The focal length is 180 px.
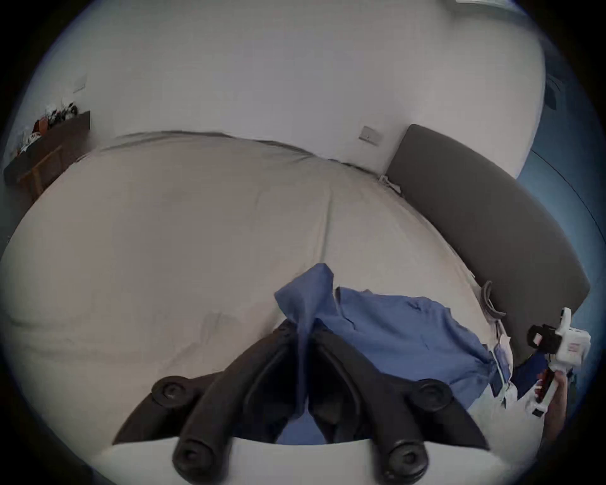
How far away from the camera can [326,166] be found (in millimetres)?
914

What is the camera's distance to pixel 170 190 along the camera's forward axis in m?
0.381

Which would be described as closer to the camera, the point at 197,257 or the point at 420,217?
the point at 197,257

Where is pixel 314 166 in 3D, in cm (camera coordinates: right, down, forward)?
(5.4, -38.6, 84.9)

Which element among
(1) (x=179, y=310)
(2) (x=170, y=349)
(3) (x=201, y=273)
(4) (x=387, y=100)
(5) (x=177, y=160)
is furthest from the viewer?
(4) (x=387, y=100)

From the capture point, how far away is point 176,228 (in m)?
0.306

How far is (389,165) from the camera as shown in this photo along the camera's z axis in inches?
46.46

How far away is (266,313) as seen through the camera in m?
0.253

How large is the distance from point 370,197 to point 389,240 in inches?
12.55

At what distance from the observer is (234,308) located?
24.1cm

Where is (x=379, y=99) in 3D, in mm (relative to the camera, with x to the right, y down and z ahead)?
(484, -919, 840)

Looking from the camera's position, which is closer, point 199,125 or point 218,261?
point 218,261

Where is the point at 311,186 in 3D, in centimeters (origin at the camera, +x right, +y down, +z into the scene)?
(3.2, -21.2, 64.5)

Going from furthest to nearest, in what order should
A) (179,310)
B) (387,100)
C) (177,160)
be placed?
(387,100), (177,160), (179,310)

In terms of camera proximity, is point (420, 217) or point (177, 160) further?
point (420, 217)

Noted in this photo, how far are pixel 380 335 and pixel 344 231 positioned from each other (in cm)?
29.4

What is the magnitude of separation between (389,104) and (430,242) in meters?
0.933

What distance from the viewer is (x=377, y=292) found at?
14.00 inches

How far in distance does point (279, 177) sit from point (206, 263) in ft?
1.433

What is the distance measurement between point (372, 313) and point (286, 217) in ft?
0.975

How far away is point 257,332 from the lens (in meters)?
0.227

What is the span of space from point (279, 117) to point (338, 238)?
2.783 ft

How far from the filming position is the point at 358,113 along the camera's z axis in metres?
0.907
